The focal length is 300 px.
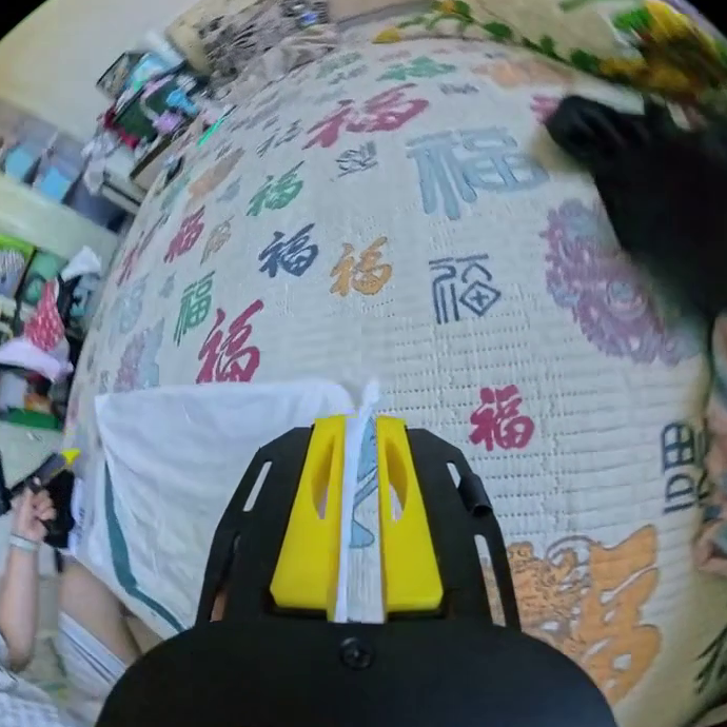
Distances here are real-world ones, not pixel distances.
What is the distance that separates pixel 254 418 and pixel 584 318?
0.311m

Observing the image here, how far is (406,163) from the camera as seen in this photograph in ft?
1.068

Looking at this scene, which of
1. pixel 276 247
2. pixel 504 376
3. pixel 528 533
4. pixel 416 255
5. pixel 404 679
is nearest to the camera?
pixel 404 679

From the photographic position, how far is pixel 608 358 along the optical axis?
0.183 m

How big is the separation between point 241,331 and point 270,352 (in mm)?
59

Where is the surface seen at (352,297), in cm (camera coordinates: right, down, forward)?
(-1.1, -6.4, 28.6)

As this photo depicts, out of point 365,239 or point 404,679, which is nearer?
point 404,679

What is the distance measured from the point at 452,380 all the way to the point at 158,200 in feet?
3.453

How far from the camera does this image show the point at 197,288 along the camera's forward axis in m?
0.417

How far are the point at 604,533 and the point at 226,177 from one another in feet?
2.622

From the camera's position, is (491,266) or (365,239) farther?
(365,239)

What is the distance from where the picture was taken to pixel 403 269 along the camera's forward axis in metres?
0.274

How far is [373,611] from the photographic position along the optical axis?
0.179m

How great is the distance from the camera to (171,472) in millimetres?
320

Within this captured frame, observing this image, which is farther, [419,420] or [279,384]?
[279,384]

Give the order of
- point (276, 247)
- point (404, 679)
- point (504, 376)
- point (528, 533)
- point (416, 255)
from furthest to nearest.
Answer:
point (276, 247) > point (416, 255) > point (504, 376) > point (528, 533) > point (404, 679)

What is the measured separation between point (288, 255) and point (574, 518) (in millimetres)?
381

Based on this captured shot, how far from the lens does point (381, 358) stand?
253mm

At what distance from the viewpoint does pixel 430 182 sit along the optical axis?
0.301 meters

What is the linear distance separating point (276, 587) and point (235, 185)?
2.087 feet

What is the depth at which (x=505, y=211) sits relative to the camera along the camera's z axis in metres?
0.256

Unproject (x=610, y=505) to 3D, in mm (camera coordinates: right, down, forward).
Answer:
(177, 90, 150)

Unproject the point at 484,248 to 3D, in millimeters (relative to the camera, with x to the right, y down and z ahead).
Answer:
(106, -107, 251)
